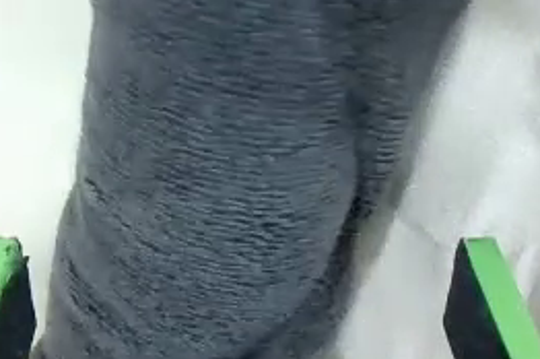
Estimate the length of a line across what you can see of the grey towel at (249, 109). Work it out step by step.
True size: about 6.5 cm
Endpoints: (92, 52), (396, 163)
Size in pixels = sqrt((396 - 92)^2 + (163 - 52)^2) = 324 px
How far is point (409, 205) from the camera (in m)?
0.208
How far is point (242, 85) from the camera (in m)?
0.129
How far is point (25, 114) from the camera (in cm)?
22.0
